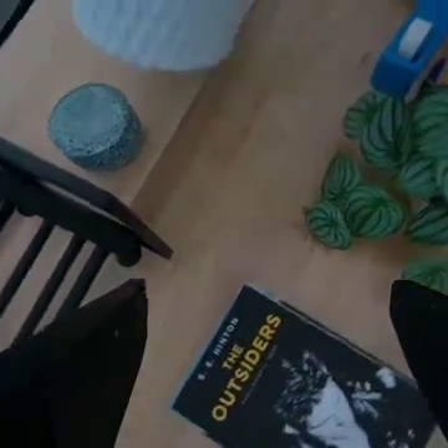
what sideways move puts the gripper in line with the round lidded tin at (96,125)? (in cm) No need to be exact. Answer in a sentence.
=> Taken left-right from the claw, the round lidded tin at (96,125) is located 11 centimeters left.
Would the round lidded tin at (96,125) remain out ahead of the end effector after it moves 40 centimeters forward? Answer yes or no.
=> No.
